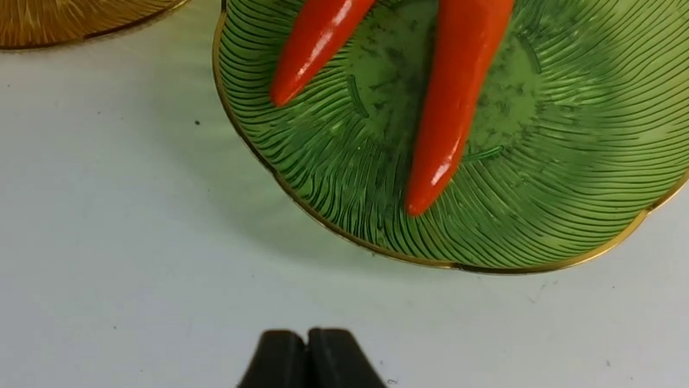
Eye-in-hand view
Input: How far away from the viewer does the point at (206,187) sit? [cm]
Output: roughly 41.0 centimetres
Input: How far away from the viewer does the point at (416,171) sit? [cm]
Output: roughly 40.4 centimetres
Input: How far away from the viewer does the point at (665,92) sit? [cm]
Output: roughly 43.2 centimetres
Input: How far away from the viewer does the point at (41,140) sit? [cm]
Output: roughly 40.9 centimetres
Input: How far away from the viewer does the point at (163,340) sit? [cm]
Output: roughly 37.4 centimetres
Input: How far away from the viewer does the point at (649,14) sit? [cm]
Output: roughly 45.0 centimetres
